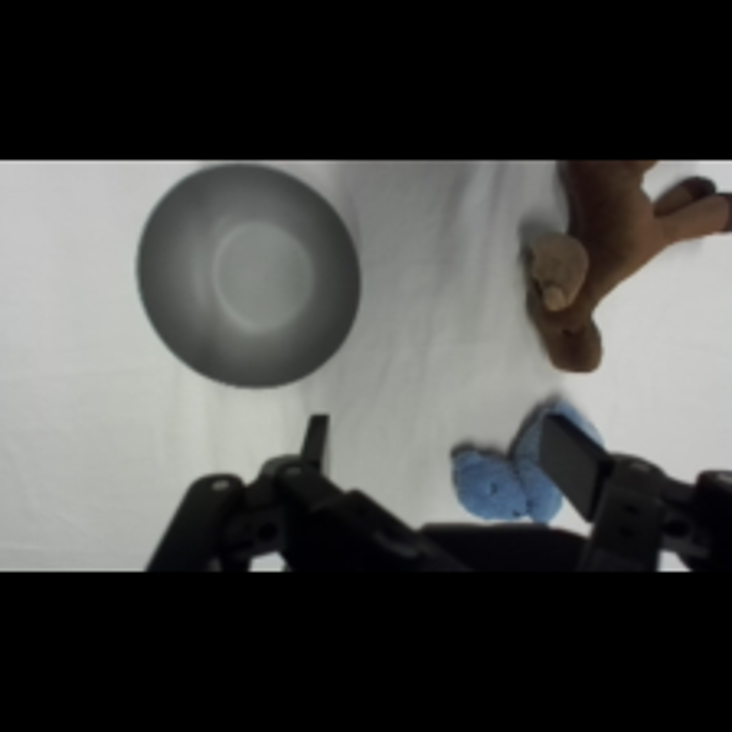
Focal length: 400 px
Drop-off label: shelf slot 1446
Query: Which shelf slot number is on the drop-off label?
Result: The label says shelf slot 1446.
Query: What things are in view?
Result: Grey bowl, brown plush animal, blue plush toy, black gripper
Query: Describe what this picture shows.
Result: A black robot gripper reaches over a white cloth holding a grey bowl, a brown plush animal with beige antlers and a small blue plush toy.
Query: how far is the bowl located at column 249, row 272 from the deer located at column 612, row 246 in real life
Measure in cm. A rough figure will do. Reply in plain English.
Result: The bowl located at column 249, row 272 lies at a distance from the deer located at column 612, row 246 of about 31 cm.
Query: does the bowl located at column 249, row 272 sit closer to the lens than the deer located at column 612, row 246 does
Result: nope
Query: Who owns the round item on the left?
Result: Can't tell from the photo.
